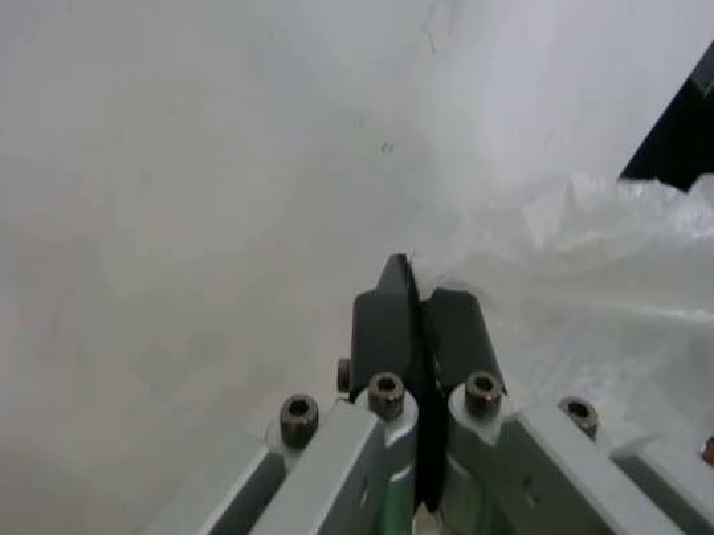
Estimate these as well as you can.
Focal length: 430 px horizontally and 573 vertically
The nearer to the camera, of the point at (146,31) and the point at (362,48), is the point at (146,31).
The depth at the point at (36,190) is 26 centimeters.
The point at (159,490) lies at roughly 41 centimeters from the camera.
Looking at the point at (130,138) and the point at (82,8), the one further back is the point at (130,138).
